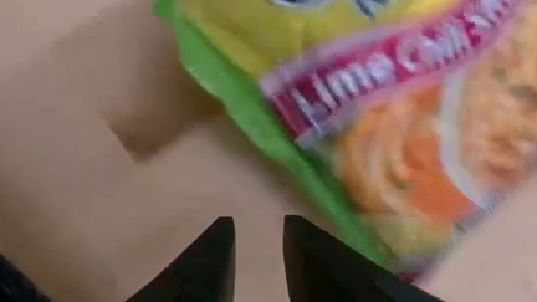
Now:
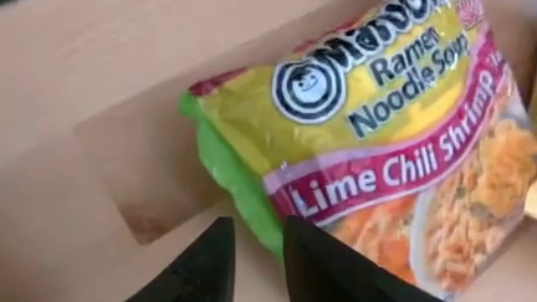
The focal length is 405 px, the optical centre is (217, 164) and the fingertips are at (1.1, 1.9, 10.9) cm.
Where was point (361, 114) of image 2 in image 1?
out of view
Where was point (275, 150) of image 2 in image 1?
[268, 46]
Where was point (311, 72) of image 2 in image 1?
out of view
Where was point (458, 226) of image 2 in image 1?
[498, 113]
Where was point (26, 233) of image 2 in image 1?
[13, 158]
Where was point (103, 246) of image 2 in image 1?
[96, 167]
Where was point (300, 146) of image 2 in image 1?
[296, 37]
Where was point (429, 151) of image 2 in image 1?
[456, 26]
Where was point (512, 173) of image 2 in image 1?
out of view
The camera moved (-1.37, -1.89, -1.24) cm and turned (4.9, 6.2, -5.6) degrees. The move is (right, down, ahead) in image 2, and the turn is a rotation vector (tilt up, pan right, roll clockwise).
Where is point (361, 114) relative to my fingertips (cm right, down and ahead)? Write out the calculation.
Match in image 1: out of view, so can't triangulate
Depth by eye ≈ 12.9 cm
Right of the camera = (x - centre x) * depth / focal length = (361 - 217) * 12.9 / 405 = 4.6 cm
Down from the camera = (y - centre y) * depth / focal length = (114 - 164) * 12.9 / 405 = -1.6 cm
From the fingertips = (right, down, depth) - fingertips = (4.6, -1.6, 12.9) - (1.1, 1.9, 10.9) = (3.5, -3.5, 2.0) cm
Between the fingers? no
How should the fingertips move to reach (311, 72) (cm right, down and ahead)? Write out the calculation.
Match in image 1: out of view, so can't triangulate
Depth by eye ≈ 12.8 cm
Right of the camera = (x - centre x) * depth / focal length = (311 - 217) * 12.8 / 405 = 3.0 cm
Down from the camera = (y - centre y) * depth / focal length = (72 - 164) * 12.8 / 405 = -2.9 cm
From the fingertips = (right, down, depth) - fingertips = (3.0, -2.9, 12.8) - (1.1, 1.9, 10.9) = (1.9, -4.8, 1.9) cm
Between the fingers? no
